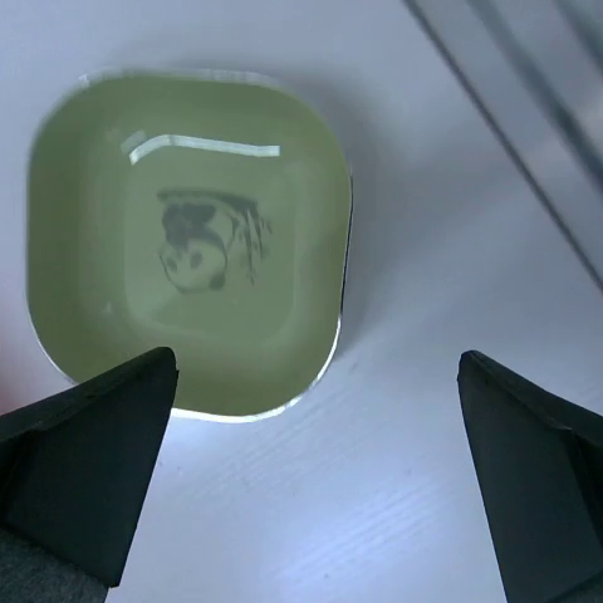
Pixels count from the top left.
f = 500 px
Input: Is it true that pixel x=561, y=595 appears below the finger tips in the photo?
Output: Yes.
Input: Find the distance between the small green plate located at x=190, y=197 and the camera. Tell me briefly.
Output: Approximately 24.3 centimetres.
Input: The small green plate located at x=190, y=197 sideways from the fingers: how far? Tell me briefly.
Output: Just about 6.6 centimetres to the left.
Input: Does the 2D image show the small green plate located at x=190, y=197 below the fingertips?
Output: No.
